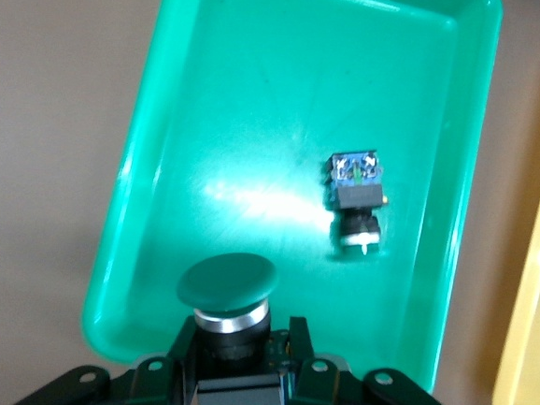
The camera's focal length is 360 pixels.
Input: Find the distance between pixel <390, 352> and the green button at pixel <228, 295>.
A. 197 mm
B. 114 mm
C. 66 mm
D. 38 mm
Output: A.
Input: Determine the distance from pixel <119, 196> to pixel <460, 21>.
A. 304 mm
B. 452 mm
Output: A.
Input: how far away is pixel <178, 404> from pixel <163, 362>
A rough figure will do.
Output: 17 mm
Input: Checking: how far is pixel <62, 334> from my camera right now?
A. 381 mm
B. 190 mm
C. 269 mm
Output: C.
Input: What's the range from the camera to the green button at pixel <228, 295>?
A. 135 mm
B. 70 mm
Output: A.
